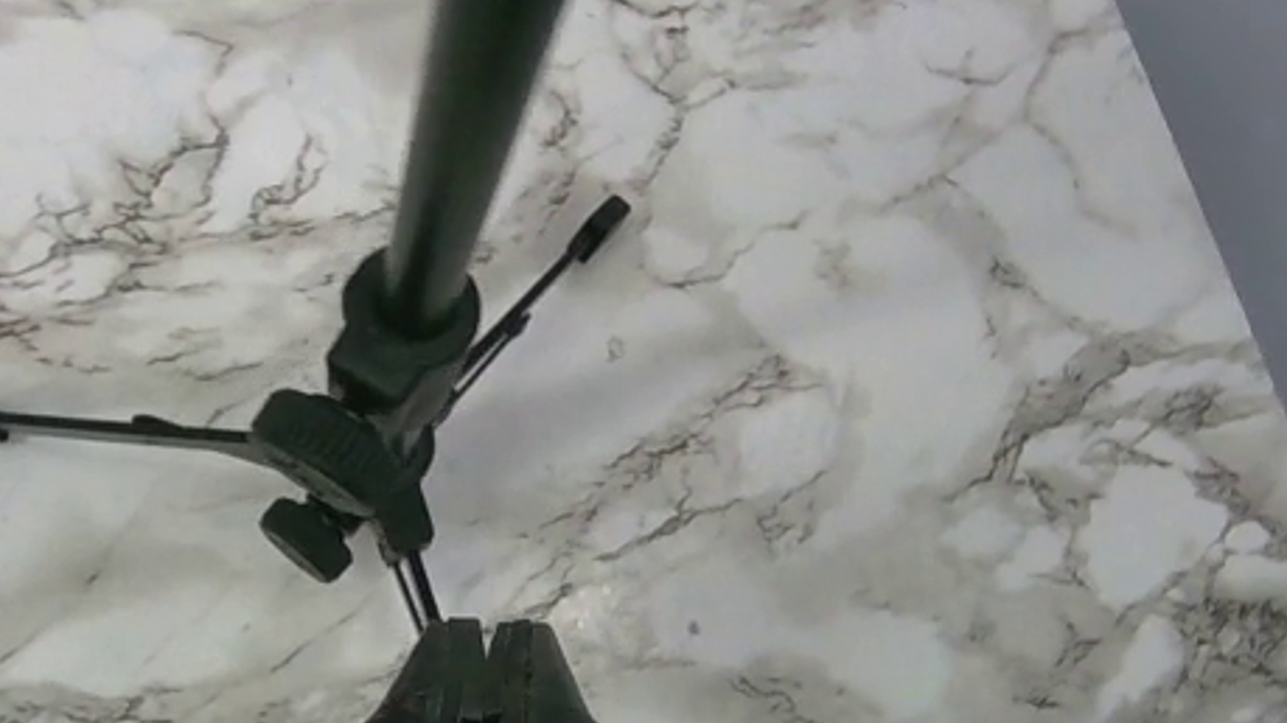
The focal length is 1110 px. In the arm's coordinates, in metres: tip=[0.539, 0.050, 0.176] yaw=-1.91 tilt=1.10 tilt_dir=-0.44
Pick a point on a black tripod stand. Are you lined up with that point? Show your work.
Black tripod stand: pixel (385, 402)
Spot straight below the gripper: (410, 700)
Error right in the image ~ -0.015 m
Error up in the image ~ 0.035 m
Image right, in the arm's axes = (cos(yaw), sin(yaw)) = (cos(-1.91), sin(-1.91)) = (-0.333, -0.943)
Image up, in the arm's axes = (-sin(yaw), cos(yaw)) = (0.943, -0.333)
Move = error right * image right + error up * image up = -0.015 * (-0.333, -0.943) + 0.035 * (0.943, -0.333) = (0.038, 0.002) m
New position = tip + move = (0.539, 0.050) + (0.038, 0.002) = (0.577, 0.052) m
Distance to move = sqrt(0.038**2 + 0.002**2) = 0.038 m
Lined up (within 0.02 m)? 0.038 >= 0.02, so no
